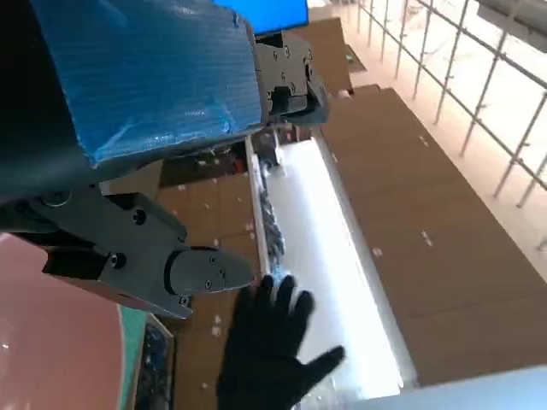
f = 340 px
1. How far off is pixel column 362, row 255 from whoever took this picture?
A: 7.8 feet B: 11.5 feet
A
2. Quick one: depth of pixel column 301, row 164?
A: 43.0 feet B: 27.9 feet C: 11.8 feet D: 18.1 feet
C
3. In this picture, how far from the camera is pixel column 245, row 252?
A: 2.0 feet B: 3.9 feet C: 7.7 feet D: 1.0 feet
C
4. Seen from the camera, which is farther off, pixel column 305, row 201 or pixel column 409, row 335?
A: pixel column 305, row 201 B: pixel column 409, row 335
A
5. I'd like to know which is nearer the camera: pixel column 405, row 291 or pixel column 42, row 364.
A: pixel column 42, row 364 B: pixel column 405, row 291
A
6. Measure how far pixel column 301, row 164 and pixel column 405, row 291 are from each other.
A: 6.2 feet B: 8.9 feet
A
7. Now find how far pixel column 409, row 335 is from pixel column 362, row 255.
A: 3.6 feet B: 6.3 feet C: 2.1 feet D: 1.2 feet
C
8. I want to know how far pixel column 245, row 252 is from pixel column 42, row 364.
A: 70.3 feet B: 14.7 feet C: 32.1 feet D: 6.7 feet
D
